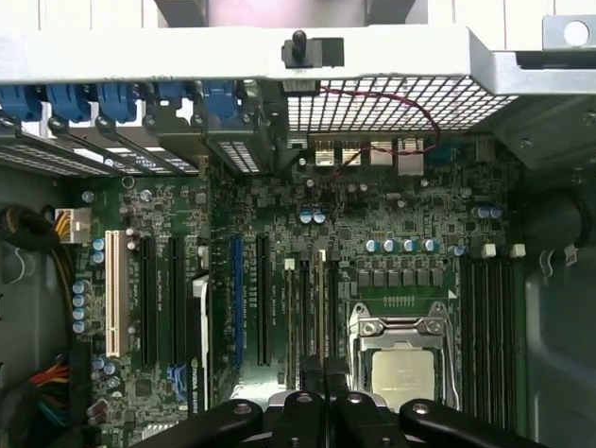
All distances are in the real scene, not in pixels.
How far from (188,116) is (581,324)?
0.245 metres

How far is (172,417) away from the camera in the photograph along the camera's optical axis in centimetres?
26.2

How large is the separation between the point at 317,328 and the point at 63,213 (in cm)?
18.7

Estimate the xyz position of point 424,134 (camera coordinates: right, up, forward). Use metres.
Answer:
(0.081, 0.057, 0.238)

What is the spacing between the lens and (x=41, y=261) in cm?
24.0

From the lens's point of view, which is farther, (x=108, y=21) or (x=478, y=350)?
(x=108, y=21)

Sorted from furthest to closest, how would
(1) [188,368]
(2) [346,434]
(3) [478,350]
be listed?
(3) [478,350], (1) [188,368], (2) [346,434]

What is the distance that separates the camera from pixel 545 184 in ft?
0.793

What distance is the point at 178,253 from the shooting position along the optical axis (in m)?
0.256

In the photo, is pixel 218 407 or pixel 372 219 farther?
pixel 372 219

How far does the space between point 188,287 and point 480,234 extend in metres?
0.203

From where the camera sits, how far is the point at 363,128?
0.227m

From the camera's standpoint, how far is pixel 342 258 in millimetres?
267

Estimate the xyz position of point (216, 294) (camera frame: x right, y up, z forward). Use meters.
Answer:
(-0.044, -0.038, 0.204)

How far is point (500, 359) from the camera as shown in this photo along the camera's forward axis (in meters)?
0.263

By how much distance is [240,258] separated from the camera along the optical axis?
26.1cm

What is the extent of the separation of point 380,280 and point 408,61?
17.0 cm

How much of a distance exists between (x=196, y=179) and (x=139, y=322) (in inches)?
4.31

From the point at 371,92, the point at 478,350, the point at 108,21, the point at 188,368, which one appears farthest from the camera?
the point at 108,21

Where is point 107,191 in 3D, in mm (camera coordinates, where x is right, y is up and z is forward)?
(-137, 23, 267)

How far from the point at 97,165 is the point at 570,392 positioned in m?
0.322

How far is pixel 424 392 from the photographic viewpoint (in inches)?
10.06

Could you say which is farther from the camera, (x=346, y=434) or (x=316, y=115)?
(x=316, y=115)
